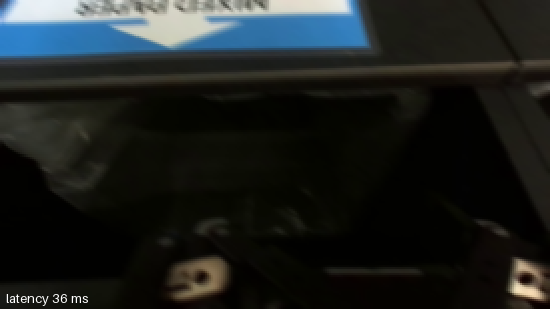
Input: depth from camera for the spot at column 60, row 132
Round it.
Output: ~31 cm.
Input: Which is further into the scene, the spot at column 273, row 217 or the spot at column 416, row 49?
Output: The spot at column 273, row 217.
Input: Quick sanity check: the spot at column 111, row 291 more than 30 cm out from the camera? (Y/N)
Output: N.
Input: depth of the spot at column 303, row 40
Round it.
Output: ~23 cm.
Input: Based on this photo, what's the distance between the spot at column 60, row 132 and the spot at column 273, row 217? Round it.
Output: ~36 cm.
